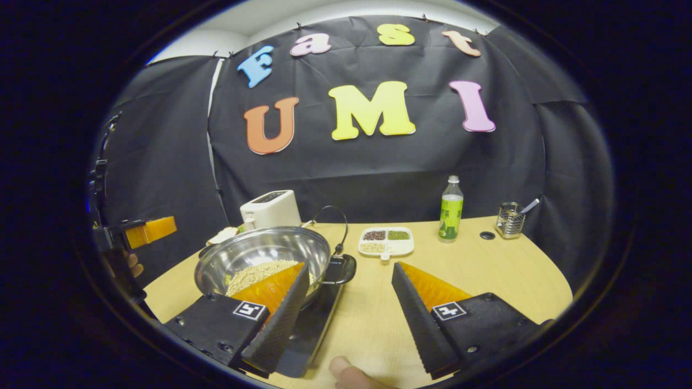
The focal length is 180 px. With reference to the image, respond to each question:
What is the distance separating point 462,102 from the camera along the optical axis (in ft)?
1.81

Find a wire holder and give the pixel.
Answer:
(510, 220)

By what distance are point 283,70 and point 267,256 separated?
892 mm

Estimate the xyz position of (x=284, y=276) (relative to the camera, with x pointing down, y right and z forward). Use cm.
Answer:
(6.9, -4.6, 11.3)

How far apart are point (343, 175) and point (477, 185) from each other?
0.61m

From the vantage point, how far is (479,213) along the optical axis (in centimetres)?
65.5

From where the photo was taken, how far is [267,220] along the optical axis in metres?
0.48

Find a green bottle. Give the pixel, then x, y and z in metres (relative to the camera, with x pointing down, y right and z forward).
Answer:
[450, 209], at (0.044, 0.282, 0.420)

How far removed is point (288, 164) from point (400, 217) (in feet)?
1.88

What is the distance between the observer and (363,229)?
0.61 meters

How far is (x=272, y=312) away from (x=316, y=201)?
74.5 centimetres

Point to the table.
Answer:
[490, 270]

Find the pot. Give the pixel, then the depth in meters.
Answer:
(255,251), 0.356 meters

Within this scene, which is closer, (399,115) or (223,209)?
(399,115)

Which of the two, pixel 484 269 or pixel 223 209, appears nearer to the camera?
pixel 484 269

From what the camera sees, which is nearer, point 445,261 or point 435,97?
point 445,261

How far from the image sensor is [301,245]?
1.185 feet

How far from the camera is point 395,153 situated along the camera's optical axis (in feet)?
2.29

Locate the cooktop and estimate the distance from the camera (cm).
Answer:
(318, 320), 21.2 cm

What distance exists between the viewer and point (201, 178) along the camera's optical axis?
2.298 ft

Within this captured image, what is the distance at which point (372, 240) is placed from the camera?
0.51 meters

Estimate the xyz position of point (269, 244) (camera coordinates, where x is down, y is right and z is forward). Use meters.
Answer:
(0.130, -0.179, 0.374)

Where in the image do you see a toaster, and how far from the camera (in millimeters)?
(270,209), 485 millimeters
